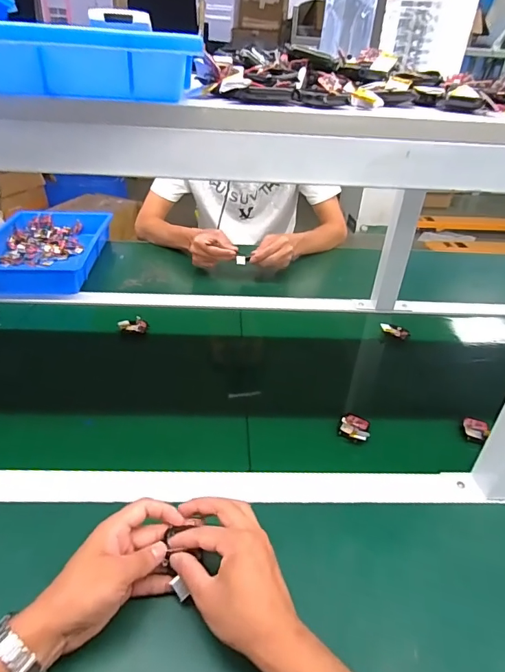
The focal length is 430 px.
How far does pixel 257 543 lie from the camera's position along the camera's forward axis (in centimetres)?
38.6

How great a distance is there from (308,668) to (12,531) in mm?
342

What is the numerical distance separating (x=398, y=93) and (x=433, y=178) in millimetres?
89

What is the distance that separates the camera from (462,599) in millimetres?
434

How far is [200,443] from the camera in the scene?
59.4cm

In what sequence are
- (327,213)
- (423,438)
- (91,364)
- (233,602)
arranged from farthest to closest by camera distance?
(91,364) → (327,213) → (423,438) → (233,602)

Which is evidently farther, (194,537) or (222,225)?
(222,225)

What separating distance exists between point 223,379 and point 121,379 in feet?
1.070

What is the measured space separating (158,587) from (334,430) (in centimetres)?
29.6

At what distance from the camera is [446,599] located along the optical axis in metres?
0.435

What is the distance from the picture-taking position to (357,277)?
112.2 cm

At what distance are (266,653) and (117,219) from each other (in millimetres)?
2527

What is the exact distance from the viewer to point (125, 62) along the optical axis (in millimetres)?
281

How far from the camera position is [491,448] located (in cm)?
52.2

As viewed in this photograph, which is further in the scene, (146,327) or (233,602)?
(146,327)

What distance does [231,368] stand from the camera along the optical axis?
1.215 m

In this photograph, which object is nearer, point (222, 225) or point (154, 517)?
point (154, 517)

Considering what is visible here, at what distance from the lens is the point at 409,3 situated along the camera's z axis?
1.610 ft

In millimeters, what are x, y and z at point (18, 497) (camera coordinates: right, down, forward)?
(-275, 188, 514)

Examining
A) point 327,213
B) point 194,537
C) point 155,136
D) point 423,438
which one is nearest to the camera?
point 155,136

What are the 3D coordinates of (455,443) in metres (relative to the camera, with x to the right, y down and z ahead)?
(0.317, 0.165, 0.694)

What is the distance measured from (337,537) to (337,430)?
0.508 ft

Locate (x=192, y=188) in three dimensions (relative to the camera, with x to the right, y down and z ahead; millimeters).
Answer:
(-163, -400, 1121)
